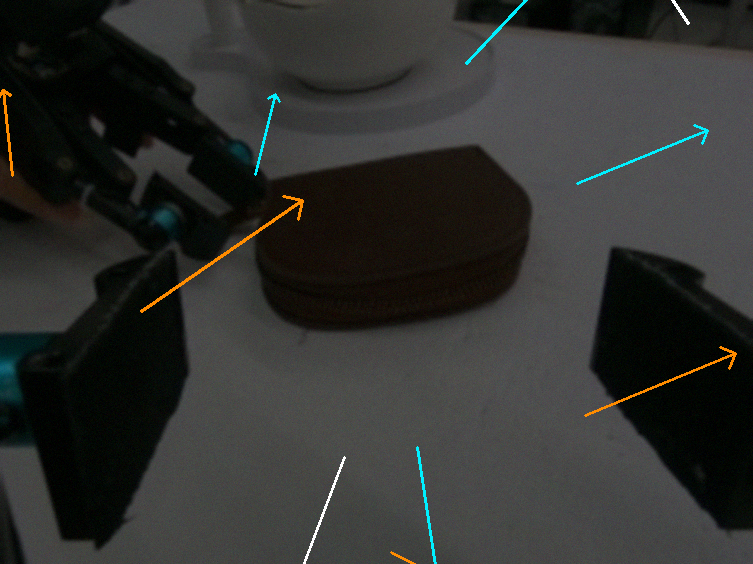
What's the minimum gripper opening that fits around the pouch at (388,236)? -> 10.2 cm
